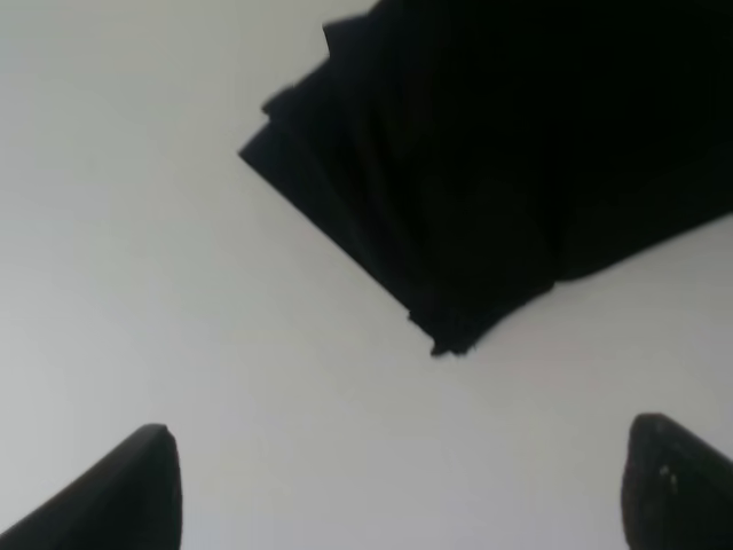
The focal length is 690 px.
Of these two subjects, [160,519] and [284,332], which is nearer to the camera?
[160,519]

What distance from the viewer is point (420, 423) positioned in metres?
0.321

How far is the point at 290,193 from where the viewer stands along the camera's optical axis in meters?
0.315

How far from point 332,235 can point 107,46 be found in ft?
0.432

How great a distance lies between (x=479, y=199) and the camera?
0.307 m

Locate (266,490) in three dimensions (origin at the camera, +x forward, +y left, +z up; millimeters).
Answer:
(325, 49, -98)

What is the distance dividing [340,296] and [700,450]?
22.8 centimetres

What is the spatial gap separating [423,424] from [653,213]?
13.9 cm

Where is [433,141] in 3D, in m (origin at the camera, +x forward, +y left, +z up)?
(0.302, -0.026, 0.060)

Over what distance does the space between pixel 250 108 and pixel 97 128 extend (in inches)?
2.72

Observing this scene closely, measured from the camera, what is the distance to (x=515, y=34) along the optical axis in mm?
299

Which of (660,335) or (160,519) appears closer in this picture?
(160,519)

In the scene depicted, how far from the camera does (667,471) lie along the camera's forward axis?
0.348 ft

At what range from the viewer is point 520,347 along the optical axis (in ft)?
1.039

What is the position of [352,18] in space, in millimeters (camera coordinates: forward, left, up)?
(311, 9, 116)

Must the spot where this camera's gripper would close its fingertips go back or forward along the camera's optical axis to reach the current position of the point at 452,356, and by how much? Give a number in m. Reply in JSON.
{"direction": "forward", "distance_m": 0.195}

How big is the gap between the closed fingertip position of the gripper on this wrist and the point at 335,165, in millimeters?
199

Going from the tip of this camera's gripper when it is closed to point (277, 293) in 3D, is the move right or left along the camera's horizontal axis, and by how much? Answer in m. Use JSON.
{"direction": "left", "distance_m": 0.047}

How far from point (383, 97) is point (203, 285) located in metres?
0.118

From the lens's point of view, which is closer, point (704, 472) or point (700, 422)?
point (704, 472)

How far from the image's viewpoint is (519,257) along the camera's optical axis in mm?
314

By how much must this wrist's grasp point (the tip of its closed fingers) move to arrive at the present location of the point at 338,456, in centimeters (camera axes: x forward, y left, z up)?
(20.0, 1.9, -5.2)

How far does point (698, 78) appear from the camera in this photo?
0.302 metres

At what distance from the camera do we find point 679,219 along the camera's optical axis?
1.013ft

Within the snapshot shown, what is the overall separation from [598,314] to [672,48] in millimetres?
119
